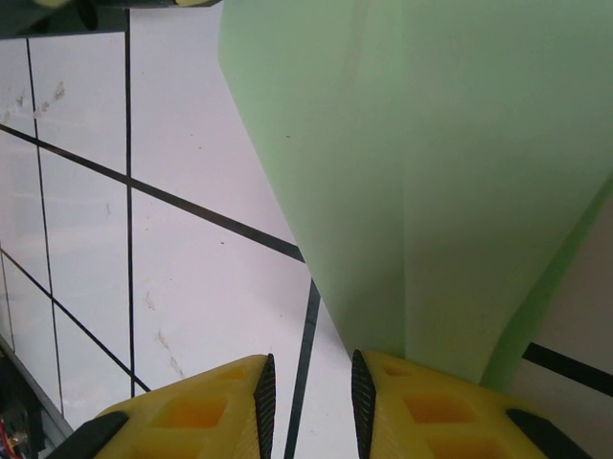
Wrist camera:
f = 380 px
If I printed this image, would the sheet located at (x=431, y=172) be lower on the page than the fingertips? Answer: No.
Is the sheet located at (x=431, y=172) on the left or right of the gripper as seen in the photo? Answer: For the sheet located at (x=431, y=172), it's right.
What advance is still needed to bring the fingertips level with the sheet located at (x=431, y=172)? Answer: Around 1.0 cm to go.
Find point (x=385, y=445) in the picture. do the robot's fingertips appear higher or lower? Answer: In the picture, the robot's fingertips appear higher than point (x=385, y=445).
